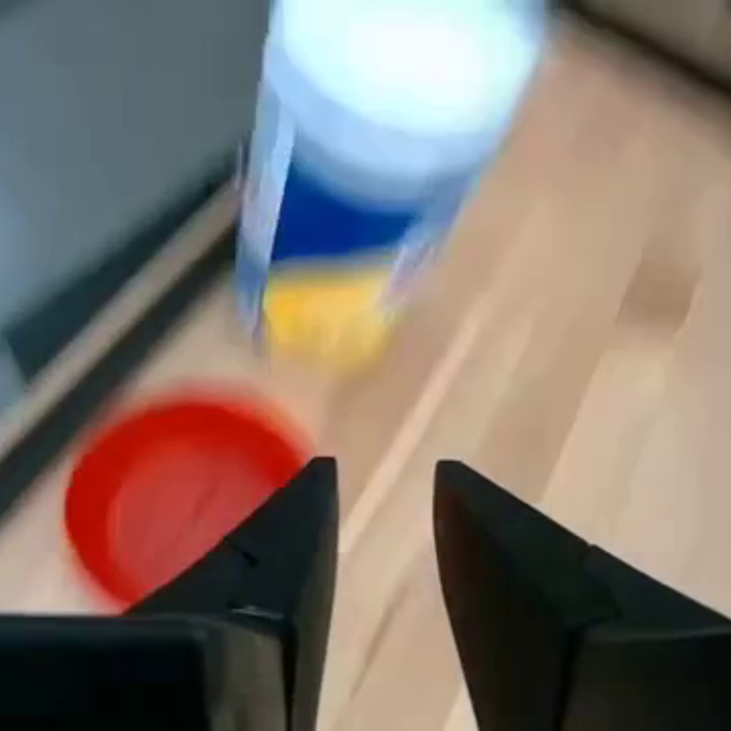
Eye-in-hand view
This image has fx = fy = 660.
Input: how much to nudge the hand left or right for the red bowl at pixel <175, 498>
Output: It comes to 9.0 centimetres left.
Input: Looking at the wrist feed, should the fingers be moved up or down to point at the red bowl at pixel <175, 498>?
Output: Direction: down.
Input: what is distance of the red bowl at pixel <175, 498> to the camera
Output: About 35.3 centimetres.
